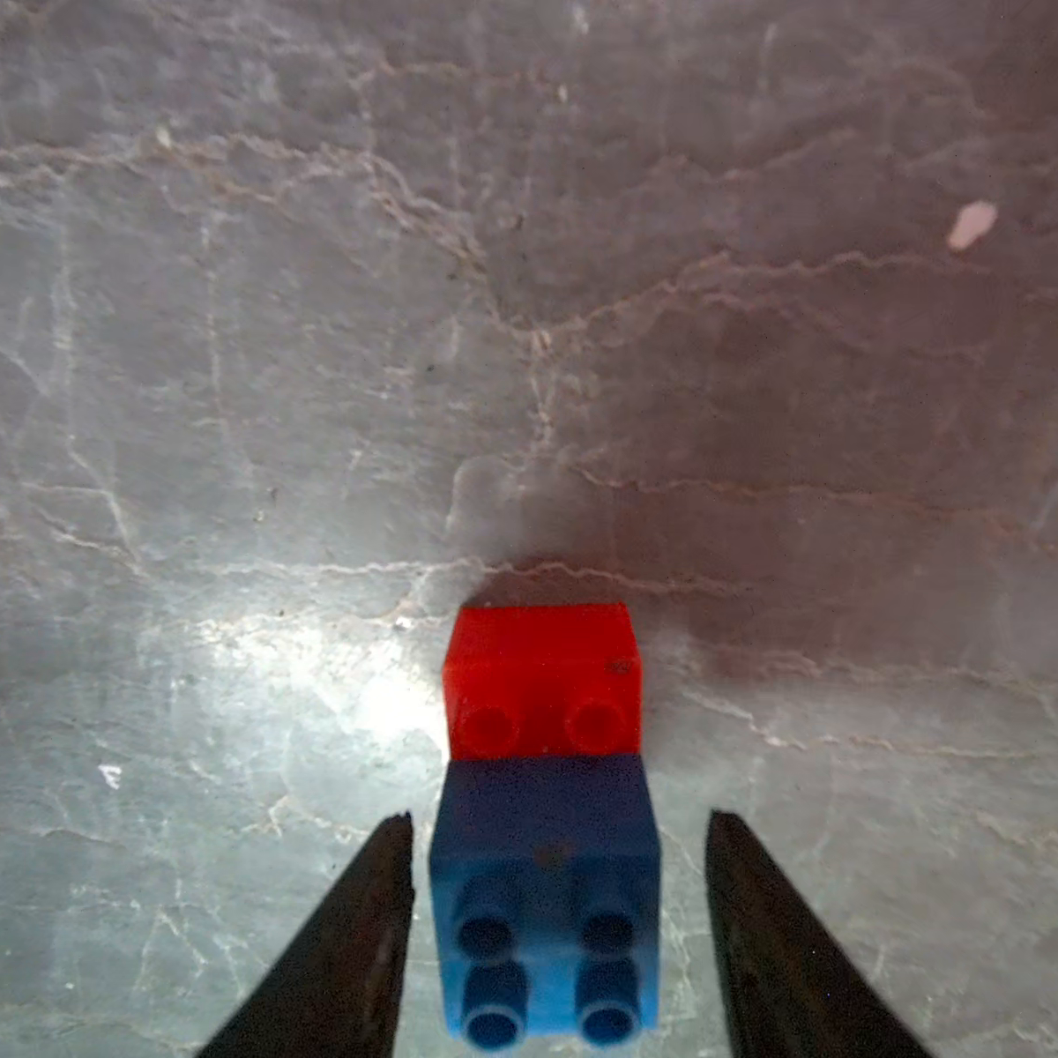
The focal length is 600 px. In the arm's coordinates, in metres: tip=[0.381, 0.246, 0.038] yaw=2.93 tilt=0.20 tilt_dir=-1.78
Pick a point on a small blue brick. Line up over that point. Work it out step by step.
Small blue brick: at (547, 846)
Where the gripper would land: (555, 858)
Gap right in the image: about -0.002 m
Gap up in the image: about 0.013 m
Image right, in the arm's axes = (cos(yaw), sin(yaw)) = (cos(2.93), sin(2.93)) = (-0.978, 0.210)
Image up, in the arm's axes = (-sin(yaw), cos(yaw)) = (-0.210, -0.978)
Move = gap right * image right + gap up * image up = -0.002 * (-0.978, 0.210) + 0.013 * (-0.210, -0.978) = (-0.001, -0.013) m
Target = tip + move = (0.381, 0.246) + (-0.001, -0.013) = (0.380, 0.233) m
Length of the move = sqrt((-0.001)^2 + (-0.013)^2) = 0.013 m
Lined up to begin with (within 0.02 m)? 0.013 < 0.02, so yes
